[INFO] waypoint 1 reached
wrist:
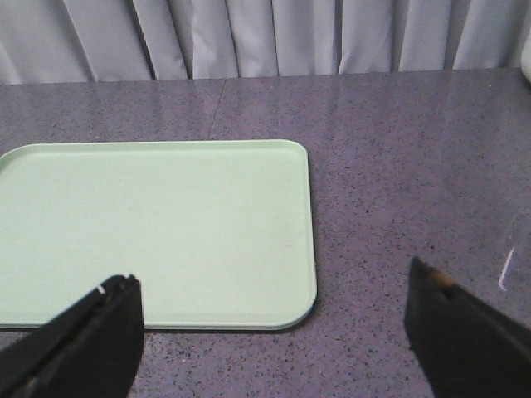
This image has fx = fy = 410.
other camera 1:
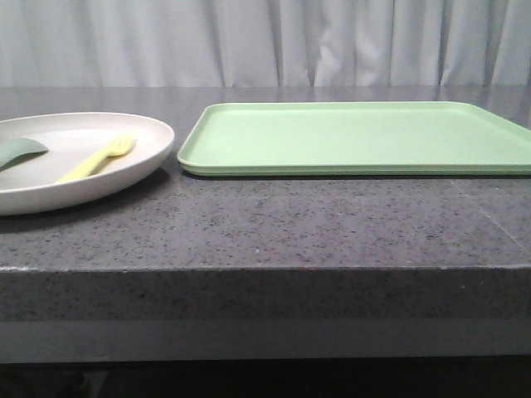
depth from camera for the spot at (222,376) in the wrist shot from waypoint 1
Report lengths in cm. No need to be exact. 28 centimeters
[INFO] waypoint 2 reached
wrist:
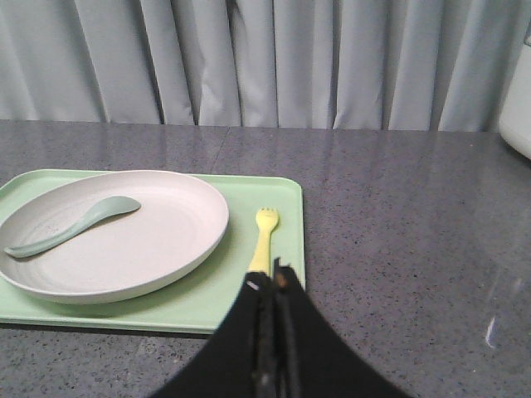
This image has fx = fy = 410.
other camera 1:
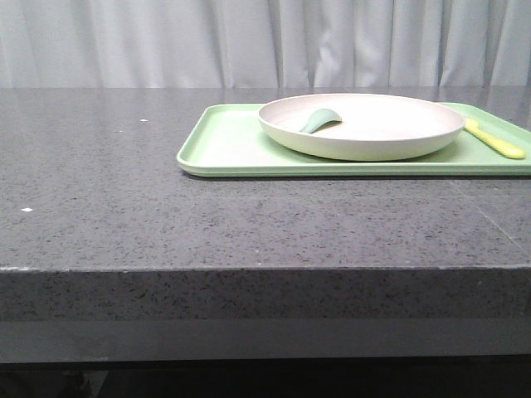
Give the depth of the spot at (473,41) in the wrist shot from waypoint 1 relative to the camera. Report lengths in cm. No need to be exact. 66 centimeters
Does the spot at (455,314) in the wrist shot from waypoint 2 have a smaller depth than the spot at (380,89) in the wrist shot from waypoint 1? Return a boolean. true
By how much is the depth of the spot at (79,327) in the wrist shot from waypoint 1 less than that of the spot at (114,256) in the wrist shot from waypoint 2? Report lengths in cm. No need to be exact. 32 centimeters
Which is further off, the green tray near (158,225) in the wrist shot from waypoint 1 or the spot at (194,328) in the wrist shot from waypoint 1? the green tray near (158,225) in the wrist shot from waypoint 1
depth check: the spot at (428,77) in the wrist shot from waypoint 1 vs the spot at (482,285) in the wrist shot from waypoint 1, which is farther the spot at (428,77) in the wrist shot from waypoint 1
